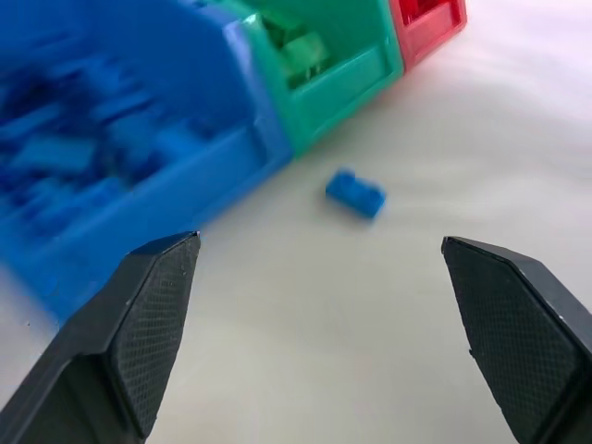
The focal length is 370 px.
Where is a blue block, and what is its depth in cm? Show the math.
Pixel: (355, 192)
Endpoints: (332, 179), (380, 207)
Apparent size = √((380 − 332)² + (207 − 179)²) = 56 px
True size ≈ 2.9 cm
Distance = focal length × true size / apparent size = 370 × 2.9 / 56 = 19.2 cm
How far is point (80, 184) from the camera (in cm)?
17.4
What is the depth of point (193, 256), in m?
0.099
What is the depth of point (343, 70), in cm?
19.9
